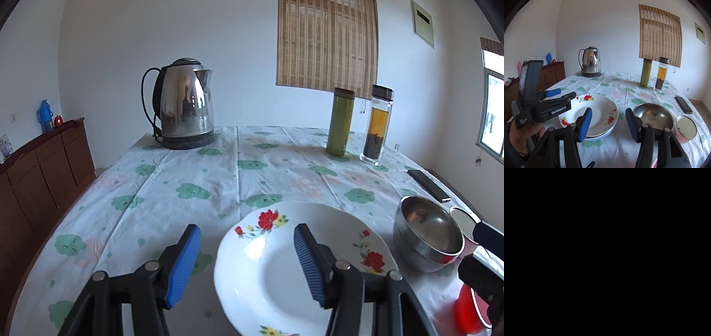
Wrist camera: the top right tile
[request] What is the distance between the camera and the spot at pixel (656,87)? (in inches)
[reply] 17.2 inches
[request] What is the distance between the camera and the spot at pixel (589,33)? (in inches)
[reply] 62.2 inches
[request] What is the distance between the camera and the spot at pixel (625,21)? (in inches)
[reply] 50.1 inches
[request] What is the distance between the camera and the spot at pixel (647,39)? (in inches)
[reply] 54.3 inches
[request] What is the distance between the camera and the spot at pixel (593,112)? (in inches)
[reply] 9.8 inches
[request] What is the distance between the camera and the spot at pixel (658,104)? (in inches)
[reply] 12.3 inches
